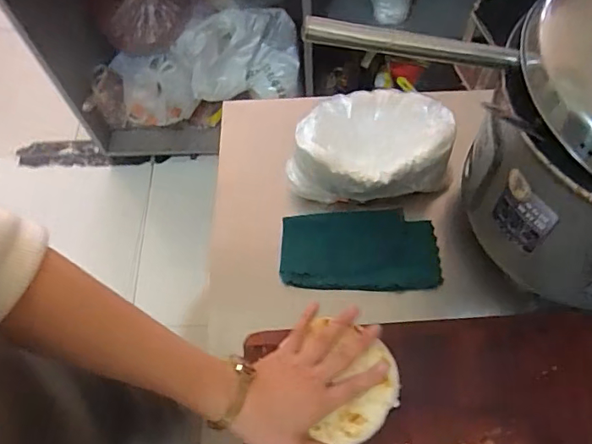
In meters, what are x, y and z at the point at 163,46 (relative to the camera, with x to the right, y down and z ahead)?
(-0.383, -0.509, 1.441)

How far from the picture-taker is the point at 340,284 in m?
0.584

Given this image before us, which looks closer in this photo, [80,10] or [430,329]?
[430,329]

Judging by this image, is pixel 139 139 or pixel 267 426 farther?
pixel 139 139

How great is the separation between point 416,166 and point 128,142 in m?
1.238

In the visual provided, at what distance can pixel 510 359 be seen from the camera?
0.544m

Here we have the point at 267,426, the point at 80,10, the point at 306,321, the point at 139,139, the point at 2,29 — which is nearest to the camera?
the point at 267,426

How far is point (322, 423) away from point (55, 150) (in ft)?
4.740

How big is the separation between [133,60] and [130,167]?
33.7 cm

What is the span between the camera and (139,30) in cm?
140.8

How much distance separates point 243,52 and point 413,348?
938mm

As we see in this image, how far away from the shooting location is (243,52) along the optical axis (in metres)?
1.239

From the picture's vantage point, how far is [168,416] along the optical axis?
2.511 ft

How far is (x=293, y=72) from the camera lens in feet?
4.308

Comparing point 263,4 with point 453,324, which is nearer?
point 453,324

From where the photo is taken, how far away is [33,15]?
1448 millimetres

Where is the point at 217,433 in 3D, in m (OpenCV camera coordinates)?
(-0.120, 0.324, 0.762)

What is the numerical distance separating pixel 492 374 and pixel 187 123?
4.052ft

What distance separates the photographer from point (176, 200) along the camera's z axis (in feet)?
5.475

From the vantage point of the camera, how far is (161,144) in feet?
5.165

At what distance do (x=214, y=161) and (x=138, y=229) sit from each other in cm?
38.4

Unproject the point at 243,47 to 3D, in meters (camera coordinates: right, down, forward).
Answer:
(-0.129, -0.431, 1.232)

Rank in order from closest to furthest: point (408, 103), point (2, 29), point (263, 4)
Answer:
point (408, 103), point (263, 4), point (2, 29)
